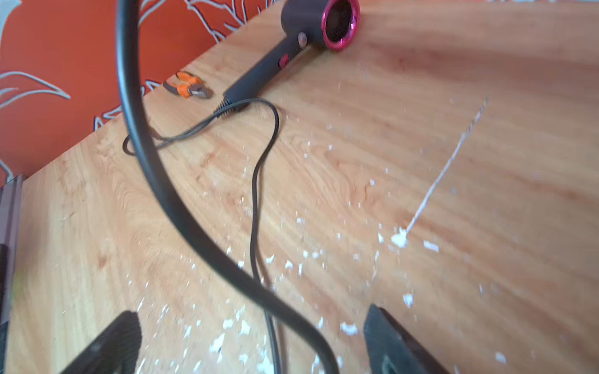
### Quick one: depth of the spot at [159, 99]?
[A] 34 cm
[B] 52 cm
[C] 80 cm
[B] 52 cm

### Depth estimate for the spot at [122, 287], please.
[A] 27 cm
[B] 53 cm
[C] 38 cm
[A] 27 cm

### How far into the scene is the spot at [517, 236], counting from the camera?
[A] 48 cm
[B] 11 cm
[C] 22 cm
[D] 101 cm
[C] 22 cm

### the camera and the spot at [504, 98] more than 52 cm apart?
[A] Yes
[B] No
[B] No

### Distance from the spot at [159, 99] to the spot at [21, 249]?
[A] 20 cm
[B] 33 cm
[B] 33 cm

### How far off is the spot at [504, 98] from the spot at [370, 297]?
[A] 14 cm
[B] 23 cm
[B] 23 cm

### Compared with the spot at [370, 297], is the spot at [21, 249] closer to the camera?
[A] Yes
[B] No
[B] No

